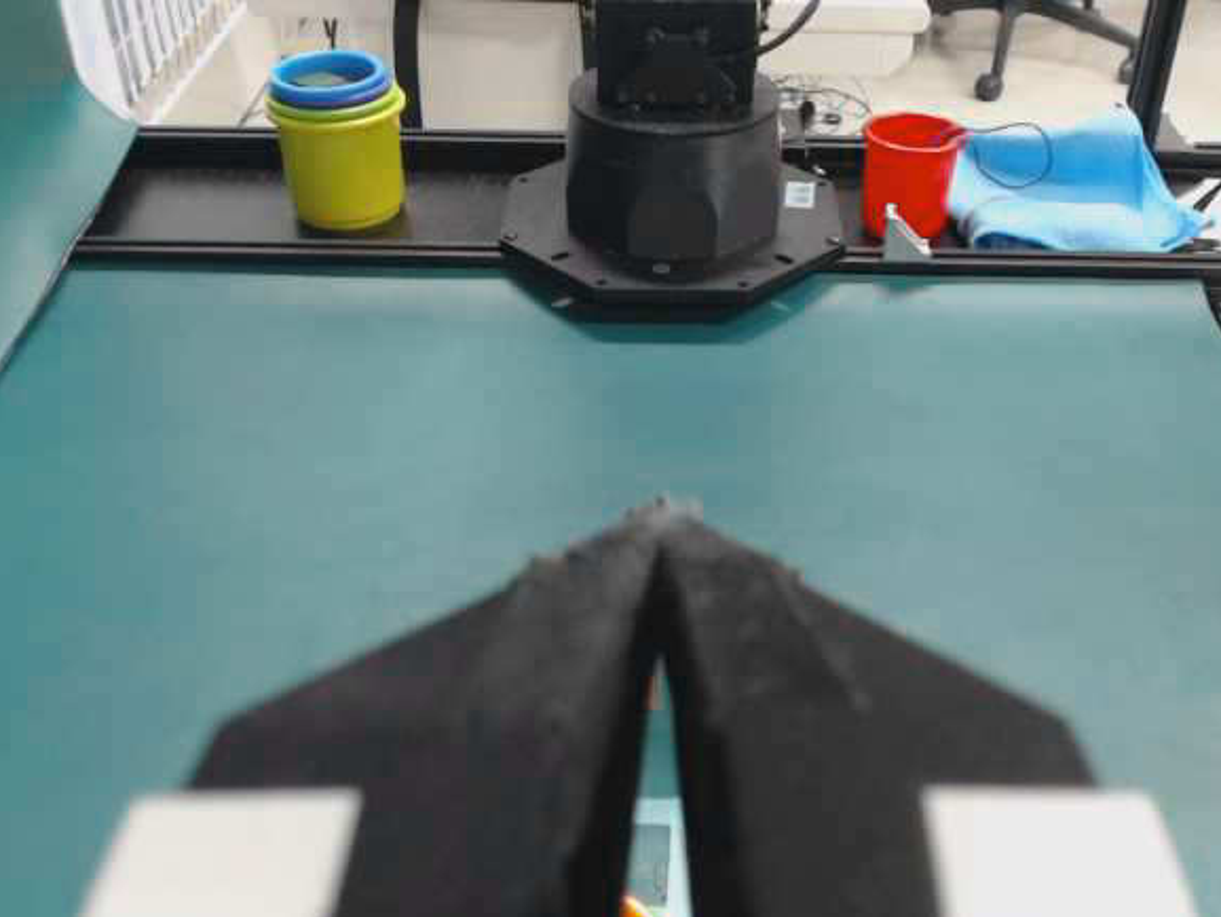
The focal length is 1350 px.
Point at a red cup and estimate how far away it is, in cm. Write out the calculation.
Position in the image: (909, 167)
Edges: (865, 172), (952, 179)
Size in pixels = sqrt((952 - 865)**2 + (179 - 172)**2) = 87 px
True size ~ 5.7 cm
Distance from the camera = focal length * true size / size in pixels = 1350 * 5.7 / 87 = 88.4 cm
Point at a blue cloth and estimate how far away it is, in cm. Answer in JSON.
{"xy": [1072, 180], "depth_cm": 95.9}
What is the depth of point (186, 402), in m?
0.71
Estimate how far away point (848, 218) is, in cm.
94.7
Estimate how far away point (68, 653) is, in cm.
53.2
